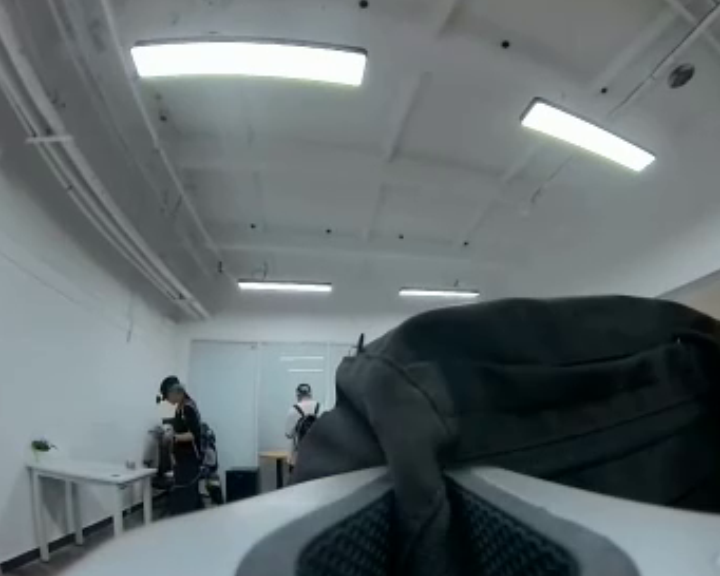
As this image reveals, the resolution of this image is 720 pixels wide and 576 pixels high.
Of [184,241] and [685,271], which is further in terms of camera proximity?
[184,241]

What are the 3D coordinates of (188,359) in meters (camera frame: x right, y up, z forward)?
(-2.791, -1.110, 4.964)

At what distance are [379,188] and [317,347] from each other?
111.73 inches

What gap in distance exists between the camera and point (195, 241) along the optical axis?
4502 mm

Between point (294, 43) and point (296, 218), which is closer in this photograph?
point (294, 43)

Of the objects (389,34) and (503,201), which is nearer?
(389,34)

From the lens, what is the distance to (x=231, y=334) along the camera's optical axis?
5.237m

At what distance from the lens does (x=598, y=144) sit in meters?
1.730

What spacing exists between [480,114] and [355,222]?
7.657ft

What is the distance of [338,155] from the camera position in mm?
3421

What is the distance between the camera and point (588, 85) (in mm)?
2121

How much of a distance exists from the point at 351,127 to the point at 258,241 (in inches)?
91.91

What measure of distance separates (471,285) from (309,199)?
3641 millimetres

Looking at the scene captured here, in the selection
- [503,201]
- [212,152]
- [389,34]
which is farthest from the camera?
[503,201]

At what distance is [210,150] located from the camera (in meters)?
3.269

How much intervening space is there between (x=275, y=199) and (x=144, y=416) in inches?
127.53

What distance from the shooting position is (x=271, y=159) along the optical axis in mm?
3361

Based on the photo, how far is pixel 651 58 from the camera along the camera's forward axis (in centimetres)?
165.0

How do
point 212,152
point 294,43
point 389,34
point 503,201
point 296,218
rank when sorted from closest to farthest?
point 294,43 < point 389,34 < point 212,152 < point 503,201 < point 296,218

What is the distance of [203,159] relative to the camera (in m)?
3.276

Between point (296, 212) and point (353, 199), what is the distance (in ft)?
2.704

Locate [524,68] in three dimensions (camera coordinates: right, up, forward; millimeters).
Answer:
(1275, 1882, 2147)

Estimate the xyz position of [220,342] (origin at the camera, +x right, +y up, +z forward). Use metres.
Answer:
(-2.303, -0.869, 5.158)
